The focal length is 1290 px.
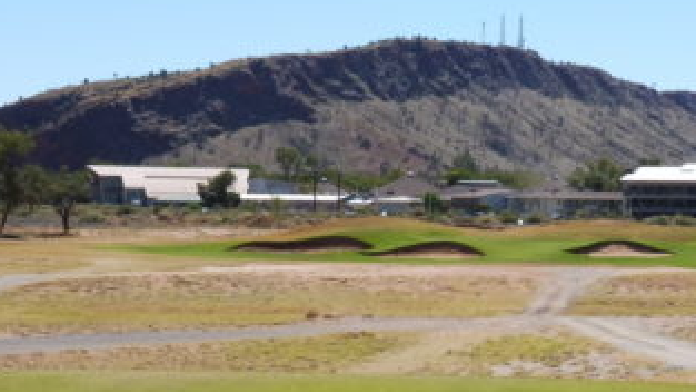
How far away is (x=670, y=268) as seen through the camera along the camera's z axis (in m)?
65.1

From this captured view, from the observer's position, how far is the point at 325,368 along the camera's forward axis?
3057 centimetres

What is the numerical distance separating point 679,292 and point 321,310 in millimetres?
16657

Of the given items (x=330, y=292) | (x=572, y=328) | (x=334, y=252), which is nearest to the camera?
(x=572, y=328)

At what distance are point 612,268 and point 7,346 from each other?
40.1 m

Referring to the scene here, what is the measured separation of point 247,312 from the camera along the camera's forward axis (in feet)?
153

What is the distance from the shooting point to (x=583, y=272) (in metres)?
65.2

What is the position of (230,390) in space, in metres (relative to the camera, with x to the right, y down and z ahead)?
(-2.00, 3.33, 22.30)

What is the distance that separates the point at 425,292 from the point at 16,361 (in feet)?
86.8

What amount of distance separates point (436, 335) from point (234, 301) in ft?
47.6

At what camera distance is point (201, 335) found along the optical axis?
37.9 metres

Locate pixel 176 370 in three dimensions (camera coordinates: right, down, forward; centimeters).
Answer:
(-376, 386, 2896)

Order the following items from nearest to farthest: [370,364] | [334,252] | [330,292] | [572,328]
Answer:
[370,364] → [572,328] → [330,292] → [334,252]

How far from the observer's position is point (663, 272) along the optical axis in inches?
2408

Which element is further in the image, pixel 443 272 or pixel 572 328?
pixel 443 272

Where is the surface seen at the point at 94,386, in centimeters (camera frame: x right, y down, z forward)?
(-436, 330, 2287)

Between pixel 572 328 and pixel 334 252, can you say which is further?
pixel 334 252

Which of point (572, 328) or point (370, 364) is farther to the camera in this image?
point (572, 328)

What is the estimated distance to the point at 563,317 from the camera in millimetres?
45250

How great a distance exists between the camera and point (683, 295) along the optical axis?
5379 centimetres

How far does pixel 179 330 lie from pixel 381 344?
664 centimetres

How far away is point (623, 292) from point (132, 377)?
3362cm

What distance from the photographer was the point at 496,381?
24702 millimetres
